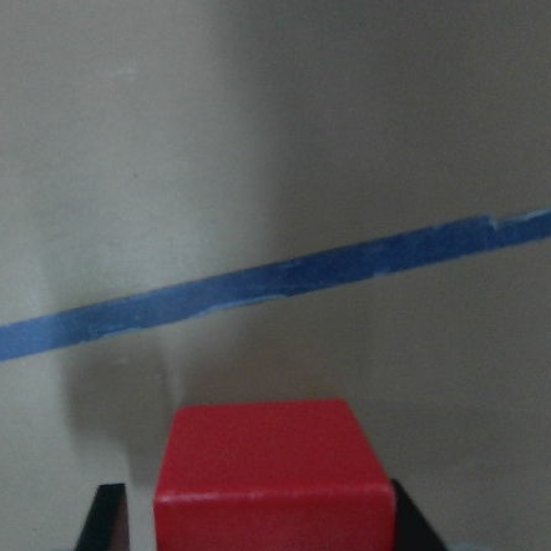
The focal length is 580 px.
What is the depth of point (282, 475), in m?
0.122
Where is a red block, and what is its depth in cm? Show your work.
Position in the image: (276, 501)
Edges: (155, 499), (394, 499)
Apparent span = 394 - 155 = 239 px
Physical span: about 4.8 cm
Depth = focal length * physical span / apparent span = 580 * 4.8 / 239 = 11.6 cm
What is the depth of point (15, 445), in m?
0.169
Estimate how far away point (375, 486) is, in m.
0.116
